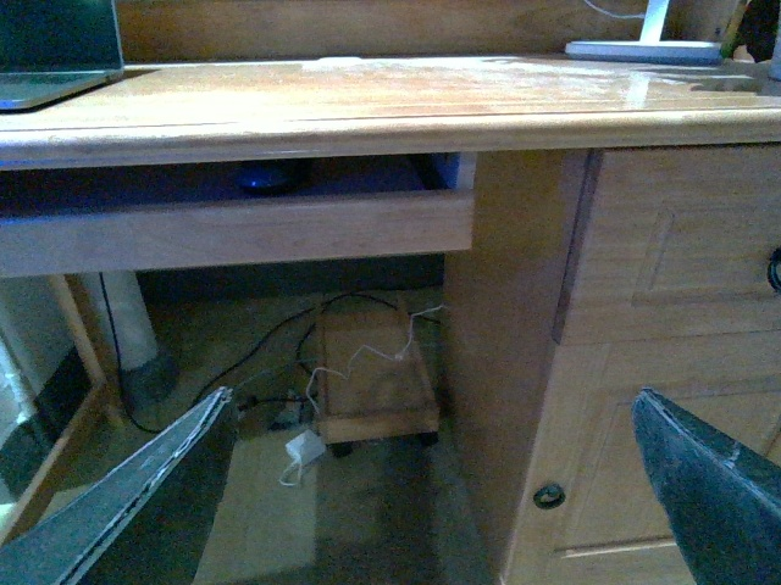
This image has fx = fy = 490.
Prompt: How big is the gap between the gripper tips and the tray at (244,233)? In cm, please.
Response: Close to 28.9 cm.

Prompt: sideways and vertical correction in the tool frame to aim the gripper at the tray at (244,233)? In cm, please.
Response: Go 11.6 cm to the left and 6.7 cm down.

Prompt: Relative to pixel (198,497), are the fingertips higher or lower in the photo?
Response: The fingertips are higher in the photo.

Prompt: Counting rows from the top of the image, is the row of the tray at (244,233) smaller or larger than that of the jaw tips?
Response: The row number is smaller for the tray at (244,233).

